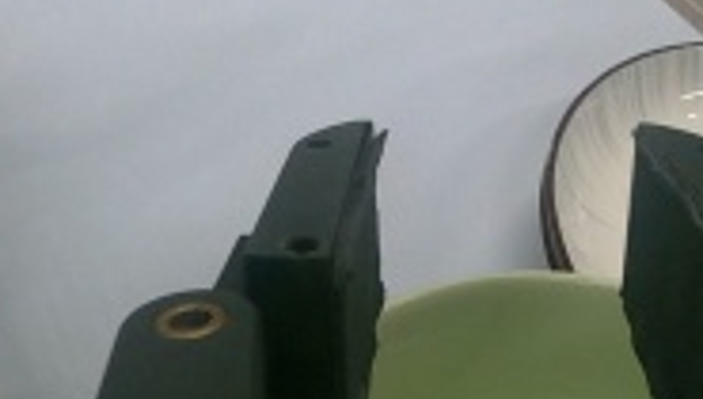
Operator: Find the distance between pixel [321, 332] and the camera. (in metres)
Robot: 0.079 metres.
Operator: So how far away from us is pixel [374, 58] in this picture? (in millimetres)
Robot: 328 millimetres.
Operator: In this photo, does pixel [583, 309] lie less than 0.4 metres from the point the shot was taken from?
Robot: Yes.
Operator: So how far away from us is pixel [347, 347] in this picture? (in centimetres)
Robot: 8.2 centimetres.
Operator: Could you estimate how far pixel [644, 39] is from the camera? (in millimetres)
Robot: 351 millimetres.
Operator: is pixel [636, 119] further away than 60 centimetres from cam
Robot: No.
